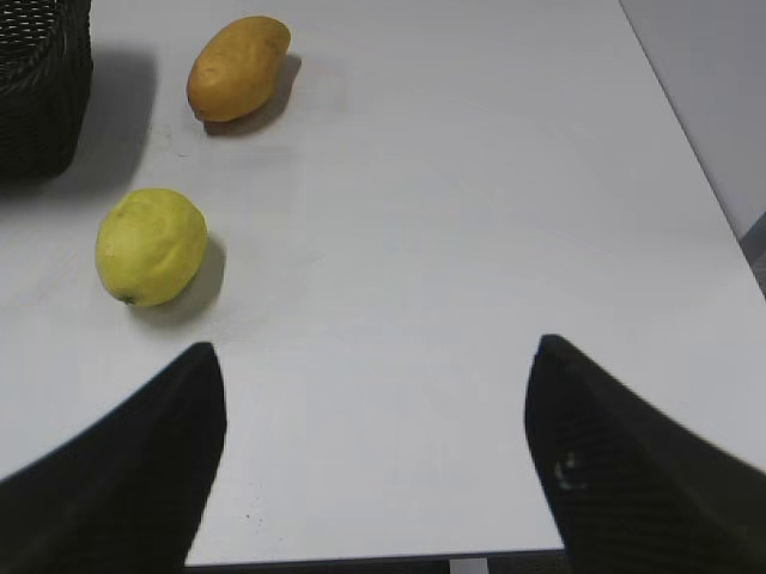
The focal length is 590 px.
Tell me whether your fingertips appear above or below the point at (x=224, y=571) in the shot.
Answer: Above
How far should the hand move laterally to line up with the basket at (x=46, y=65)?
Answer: Left by 19.8 centimetres
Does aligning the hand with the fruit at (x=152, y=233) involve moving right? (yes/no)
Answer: No
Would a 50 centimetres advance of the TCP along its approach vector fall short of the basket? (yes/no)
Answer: No
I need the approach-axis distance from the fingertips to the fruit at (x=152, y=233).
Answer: Approximately 21.7 centimetres
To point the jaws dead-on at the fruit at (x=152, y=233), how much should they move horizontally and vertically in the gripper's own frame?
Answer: Left by 12.6 centimetres / down by 4.9 centimetres
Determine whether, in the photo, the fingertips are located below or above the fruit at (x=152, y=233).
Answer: Below
